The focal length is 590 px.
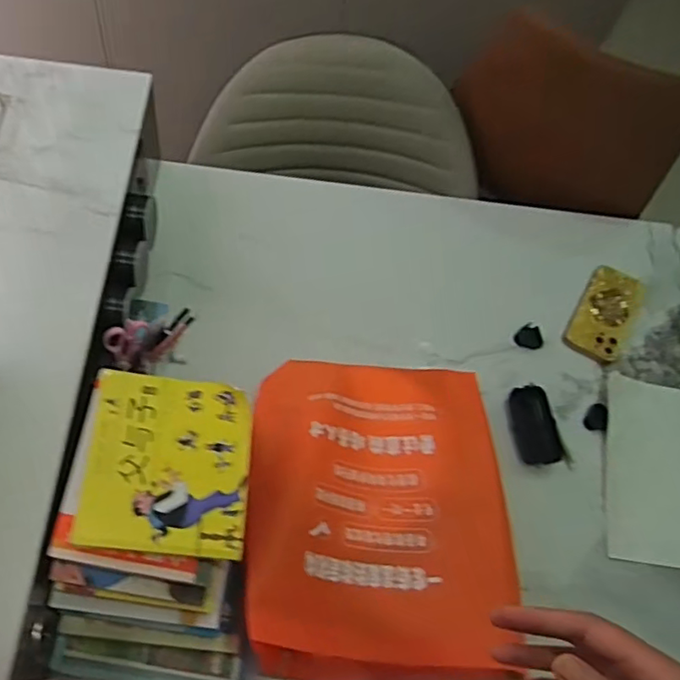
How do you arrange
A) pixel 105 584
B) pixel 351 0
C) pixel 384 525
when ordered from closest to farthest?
1. pixel 105 584
2. pixel 384 525
3. pixel 351 0

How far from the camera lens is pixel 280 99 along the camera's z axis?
3.413 feet

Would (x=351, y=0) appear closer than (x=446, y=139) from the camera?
No

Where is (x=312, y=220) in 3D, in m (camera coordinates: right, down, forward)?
(-0.044, -0.158, 0.859)

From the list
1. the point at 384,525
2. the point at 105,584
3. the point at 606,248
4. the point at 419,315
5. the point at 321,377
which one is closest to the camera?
the point at 105,584

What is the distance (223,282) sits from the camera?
0.882 meters

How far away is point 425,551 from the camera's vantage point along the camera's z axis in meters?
0.674

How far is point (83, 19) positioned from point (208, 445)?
120.8 centimetres

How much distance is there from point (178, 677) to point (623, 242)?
93.9cm

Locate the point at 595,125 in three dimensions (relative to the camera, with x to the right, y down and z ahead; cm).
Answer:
(40.9, -33.9, 113.7)

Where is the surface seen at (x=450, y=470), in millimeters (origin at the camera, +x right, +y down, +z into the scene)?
(132, 164, 732)

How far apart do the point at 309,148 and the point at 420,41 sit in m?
0.351

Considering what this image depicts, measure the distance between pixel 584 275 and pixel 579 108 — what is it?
31.5 centimetres

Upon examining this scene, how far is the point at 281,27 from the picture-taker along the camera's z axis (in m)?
1.380

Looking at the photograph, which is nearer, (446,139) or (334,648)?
(334,648)

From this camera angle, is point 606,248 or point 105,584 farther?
point 606,248

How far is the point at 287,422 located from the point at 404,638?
27.9cm

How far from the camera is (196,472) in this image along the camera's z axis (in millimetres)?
582

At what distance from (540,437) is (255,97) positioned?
2.281 ft

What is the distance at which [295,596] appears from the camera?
0.589 m

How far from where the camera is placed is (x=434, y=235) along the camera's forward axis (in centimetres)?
89.9

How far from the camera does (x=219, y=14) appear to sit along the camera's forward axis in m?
1.391

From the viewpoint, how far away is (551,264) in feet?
3.225
